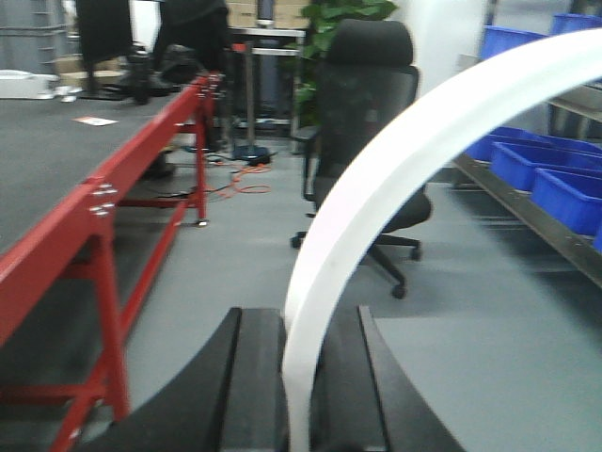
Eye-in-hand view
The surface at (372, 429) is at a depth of 2.8 inches.
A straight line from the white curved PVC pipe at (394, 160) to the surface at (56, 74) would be 97.3 inches long.
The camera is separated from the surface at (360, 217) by 3.3 inches.
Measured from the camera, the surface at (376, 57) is 84.2 inches away.
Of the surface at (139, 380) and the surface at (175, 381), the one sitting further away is the surface at (139, 380).
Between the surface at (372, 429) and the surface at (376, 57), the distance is 87.4 inches.
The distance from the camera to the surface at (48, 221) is 34.1 inches.
